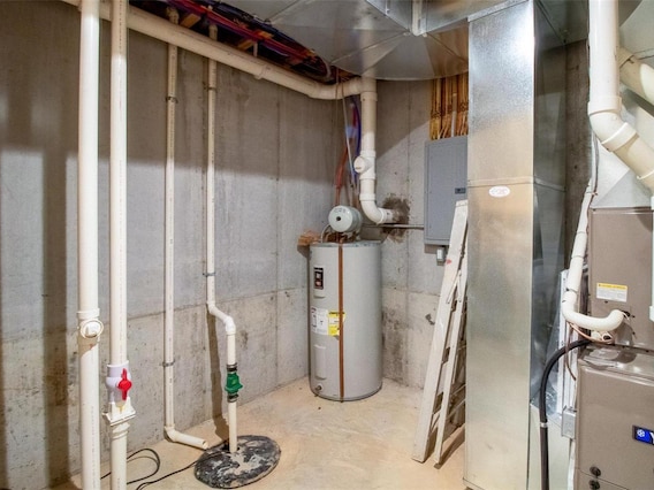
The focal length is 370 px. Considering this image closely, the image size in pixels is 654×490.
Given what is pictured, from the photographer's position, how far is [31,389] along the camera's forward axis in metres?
1.80

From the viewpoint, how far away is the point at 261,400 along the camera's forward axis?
2.82m

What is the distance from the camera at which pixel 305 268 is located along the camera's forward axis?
10.5 ft

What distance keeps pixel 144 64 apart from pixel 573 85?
8.15ft

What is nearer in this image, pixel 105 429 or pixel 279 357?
pixel 105 429

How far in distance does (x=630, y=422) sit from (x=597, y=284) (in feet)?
1.46

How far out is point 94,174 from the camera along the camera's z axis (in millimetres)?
1503

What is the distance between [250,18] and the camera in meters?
2.31

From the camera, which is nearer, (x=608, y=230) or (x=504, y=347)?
(x=608, y=230)

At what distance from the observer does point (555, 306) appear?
1884mm

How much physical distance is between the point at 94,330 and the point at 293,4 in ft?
5.70

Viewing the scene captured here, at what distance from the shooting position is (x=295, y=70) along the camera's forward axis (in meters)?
3.06

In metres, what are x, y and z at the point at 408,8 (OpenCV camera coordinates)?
(0.44, -1.28, 2.01)

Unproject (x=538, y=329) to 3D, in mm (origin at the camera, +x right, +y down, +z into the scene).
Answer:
(981, 394, 1733)

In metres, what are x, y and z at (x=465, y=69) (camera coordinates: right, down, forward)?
(0.95, -1.20, 2.54)

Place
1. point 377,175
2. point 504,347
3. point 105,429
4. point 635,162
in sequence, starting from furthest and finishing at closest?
point 377,175, point 105,429, point 504,347, point 635,162

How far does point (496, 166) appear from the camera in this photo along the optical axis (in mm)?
1752

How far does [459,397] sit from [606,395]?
1442mm

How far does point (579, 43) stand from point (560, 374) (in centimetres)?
185

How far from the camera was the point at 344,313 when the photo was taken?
9.19 feet

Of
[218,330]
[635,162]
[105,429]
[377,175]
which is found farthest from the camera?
[377,175]

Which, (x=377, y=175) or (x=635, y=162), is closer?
(x=635, y=162)

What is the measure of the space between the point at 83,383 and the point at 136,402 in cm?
75
